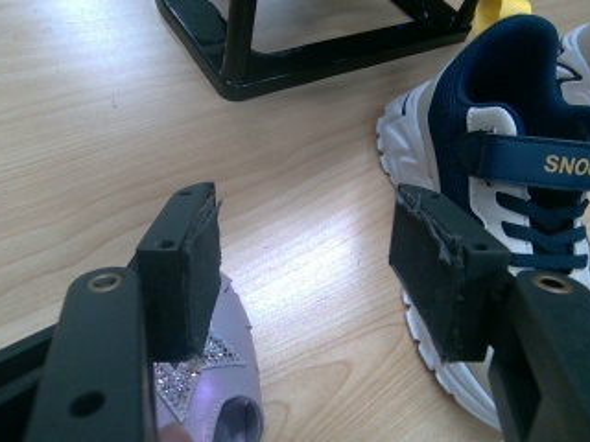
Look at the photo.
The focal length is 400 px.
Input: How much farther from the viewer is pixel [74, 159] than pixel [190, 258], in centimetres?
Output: ~14.7 centimeters
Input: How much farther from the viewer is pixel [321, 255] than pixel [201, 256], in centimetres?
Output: ~13.9 centimeters
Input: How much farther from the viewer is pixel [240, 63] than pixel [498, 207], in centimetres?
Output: ~7.9 centimeters
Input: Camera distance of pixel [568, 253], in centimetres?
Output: ~18.7 centimeters
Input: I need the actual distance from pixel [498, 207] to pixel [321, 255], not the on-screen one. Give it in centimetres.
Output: ~9.3 centimeters
